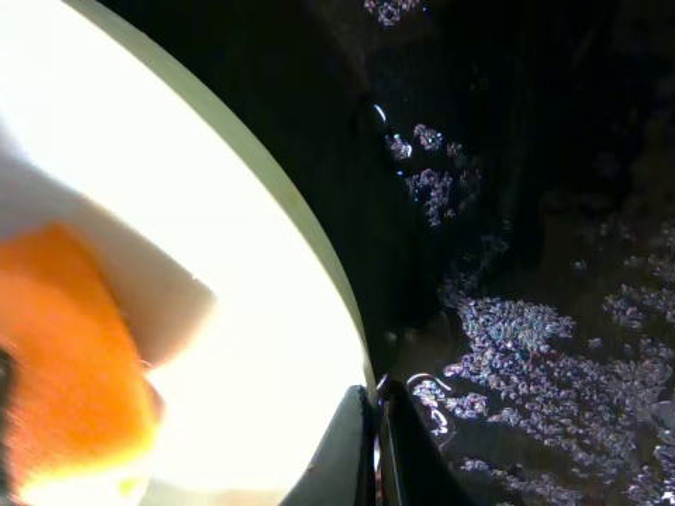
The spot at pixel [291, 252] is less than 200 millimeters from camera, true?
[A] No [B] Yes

[B] Yes

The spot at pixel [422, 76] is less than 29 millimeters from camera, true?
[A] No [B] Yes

[A] No

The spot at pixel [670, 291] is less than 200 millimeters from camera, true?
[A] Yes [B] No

[A] Yes

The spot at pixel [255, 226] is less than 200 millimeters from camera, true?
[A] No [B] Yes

[B] Yes

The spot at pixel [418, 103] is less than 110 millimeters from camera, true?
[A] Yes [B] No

[A] Yes

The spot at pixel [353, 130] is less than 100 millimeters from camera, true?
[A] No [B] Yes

[B] Yes

